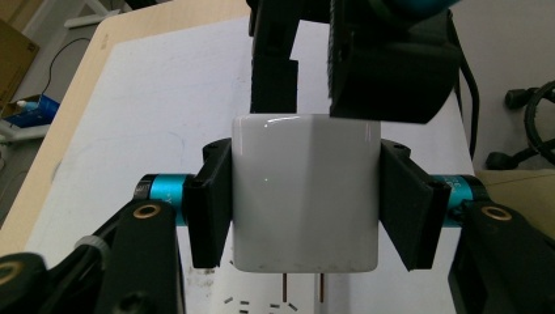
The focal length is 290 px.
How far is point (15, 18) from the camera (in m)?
1.988
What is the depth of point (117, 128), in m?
0.403
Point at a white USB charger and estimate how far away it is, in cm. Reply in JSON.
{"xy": [308, 196], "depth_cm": 8.6}
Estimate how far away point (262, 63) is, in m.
0.140
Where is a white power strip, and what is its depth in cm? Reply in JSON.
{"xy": [216, 301], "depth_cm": 23.4}
